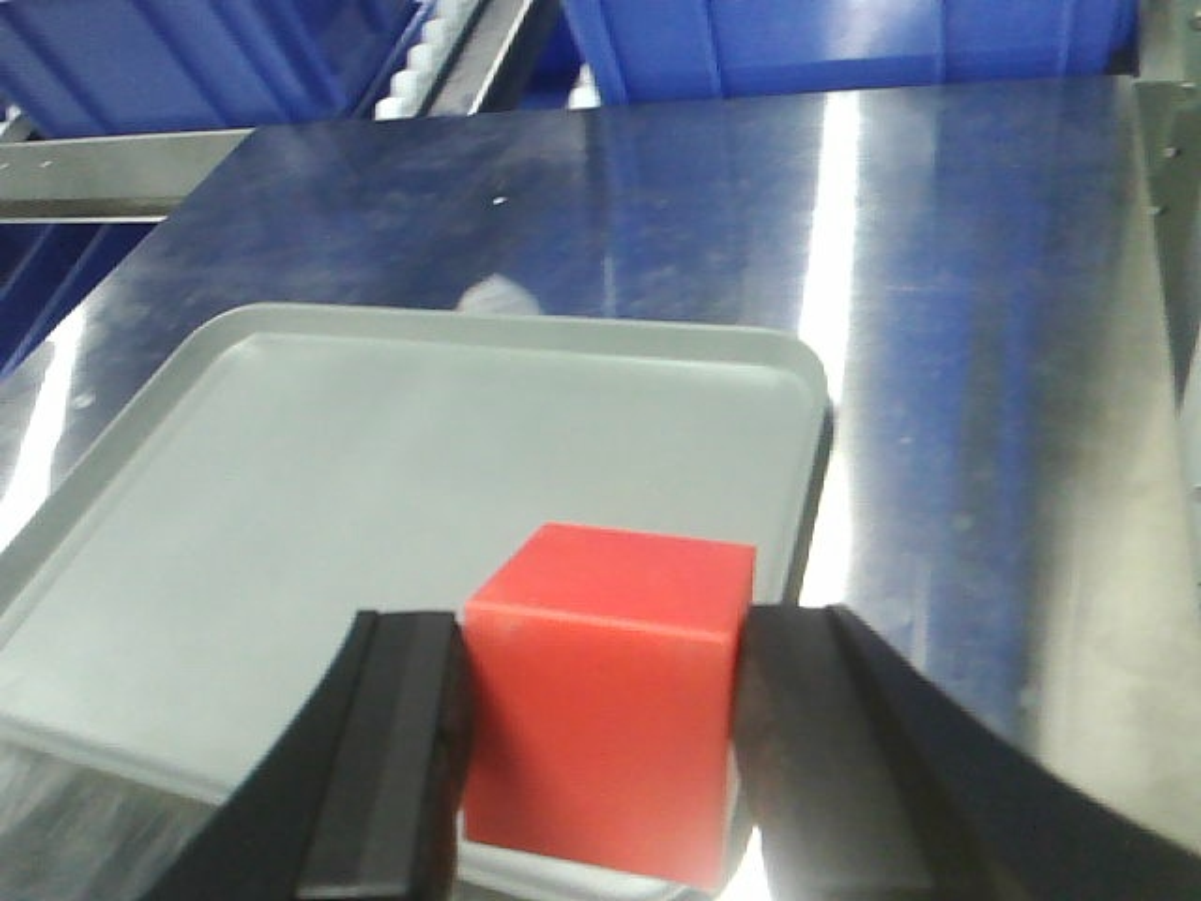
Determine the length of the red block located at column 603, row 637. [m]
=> I'd say 0.044 m.
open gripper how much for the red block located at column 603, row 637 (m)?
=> About 0.030 m.
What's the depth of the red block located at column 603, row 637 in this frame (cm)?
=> 10.6 cm, roughly.
